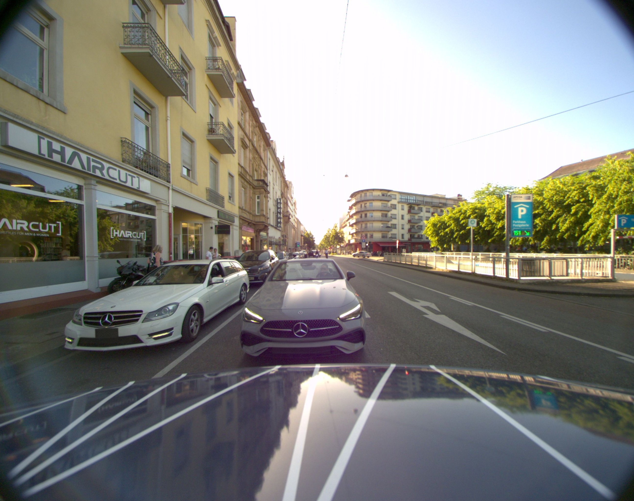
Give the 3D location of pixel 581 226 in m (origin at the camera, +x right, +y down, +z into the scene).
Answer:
(19.93, -2.01, 16.86)

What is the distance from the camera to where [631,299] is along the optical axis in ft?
23.0

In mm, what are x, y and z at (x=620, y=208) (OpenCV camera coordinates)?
(18134, -2640, 13352)

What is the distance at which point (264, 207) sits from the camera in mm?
24203

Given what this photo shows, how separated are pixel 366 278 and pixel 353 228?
60875mm

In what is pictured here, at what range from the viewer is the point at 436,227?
32.7 meters

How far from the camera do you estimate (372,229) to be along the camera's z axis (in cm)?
5996

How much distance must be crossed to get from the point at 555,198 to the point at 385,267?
15075 millimetres

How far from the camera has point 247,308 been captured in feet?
11.4

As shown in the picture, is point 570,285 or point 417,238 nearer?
point 570,285

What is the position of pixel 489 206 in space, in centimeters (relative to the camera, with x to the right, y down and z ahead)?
(1953, -535, 2542)

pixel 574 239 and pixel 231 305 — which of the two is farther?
pixel 574 239

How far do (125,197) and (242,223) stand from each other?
11764 mm

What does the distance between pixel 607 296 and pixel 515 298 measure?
2730 mm

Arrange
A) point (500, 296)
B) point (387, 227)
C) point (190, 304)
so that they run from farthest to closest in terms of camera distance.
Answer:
point (387, 227)
point (500, 296)
point (190, 304)

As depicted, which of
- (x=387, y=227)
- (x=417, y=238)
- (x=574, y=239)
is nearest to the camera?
(x=574, y=239)

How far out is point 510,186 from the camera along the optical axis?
140ft

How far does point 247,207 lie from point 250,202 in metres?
0.95

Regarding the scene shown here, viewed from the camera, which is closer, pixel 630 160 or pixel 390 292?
pixel 390 292

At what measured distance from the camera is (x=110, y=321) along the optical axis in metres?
3.25

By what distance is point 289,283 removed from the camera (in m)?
5.42

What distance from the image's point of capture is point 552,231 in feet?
61.8

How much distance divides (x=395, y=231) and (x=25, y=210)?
211 feet
